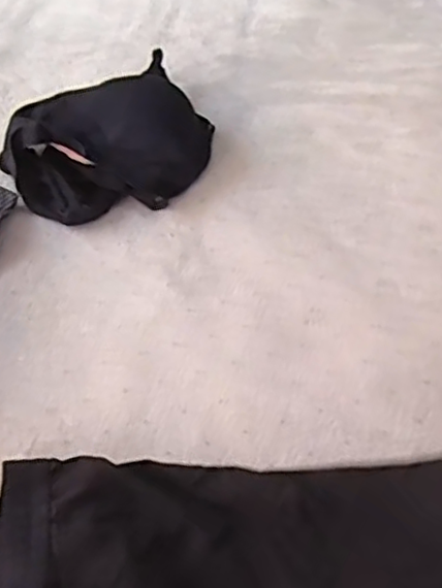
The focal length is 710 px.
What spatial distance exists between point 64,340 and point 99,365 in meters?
0.040

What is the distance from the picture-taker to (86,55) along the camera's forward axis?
82.4 centimetres

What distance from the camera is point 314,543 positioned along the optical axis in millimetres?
502

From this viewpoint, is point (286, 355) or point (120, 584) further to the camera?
point (286, 355)

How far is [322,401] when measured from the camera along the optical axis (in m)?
0.596

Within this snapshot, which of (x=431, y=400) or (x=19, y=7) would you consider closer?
(x=431, y=400)

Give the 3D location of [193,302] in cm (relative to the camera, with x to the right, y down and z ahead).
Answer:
(-2.5, 0.8, 64.5)

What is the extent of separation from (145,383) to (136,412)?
0.087ft

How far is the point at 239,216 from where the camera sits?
702mm

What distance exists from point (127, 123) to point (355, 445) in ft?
1.206

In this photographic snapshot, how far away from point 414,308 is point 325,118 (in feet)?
0.828

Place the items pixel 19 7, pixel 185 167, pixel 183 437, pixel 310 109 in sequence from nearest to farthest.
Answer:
pixel 183 437 < pixel 185 167 < pixel 310 109 < pixel 19 7

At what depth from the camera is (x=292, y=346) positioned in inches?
24.64

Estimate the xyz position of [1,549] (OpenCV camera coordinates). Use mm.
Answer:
(-159, 185, 509)

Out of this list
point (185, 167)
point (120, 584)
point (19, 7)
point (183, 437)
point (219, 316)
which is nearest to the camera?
point (120, 584)

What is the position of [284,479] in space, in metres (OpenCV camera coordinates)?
(0.046, 0.136, 0.533)

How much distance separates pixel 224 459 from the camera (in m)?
0.569

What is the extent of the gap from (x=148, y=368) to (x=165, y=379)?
0.018 meters

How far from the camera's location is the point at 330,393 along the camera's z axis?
23.61 inches

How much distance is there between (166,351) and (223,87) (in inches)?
13.67

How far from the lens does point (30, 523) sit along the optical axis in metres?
0.508

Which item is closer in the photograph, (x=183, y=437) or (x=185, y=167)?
(x=183, y=437)

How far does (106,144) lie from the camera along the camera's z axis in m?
0.684
